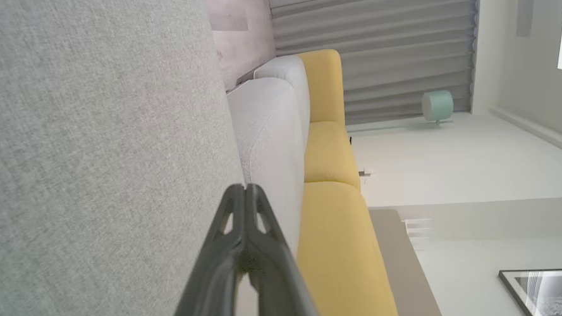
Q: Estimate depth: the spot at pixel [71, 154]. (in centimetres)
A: 13 centimetres
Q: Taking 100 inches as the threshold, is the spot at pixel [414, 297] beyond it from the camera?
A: No
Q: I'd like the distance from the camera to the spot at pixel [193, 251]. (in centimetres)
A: 23 centimetres
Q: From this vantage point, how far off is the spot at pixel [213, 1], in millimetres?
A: 1512 millimetres
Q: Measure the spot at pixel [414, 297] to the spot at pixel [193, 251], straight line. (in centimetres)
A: 141 centimetres
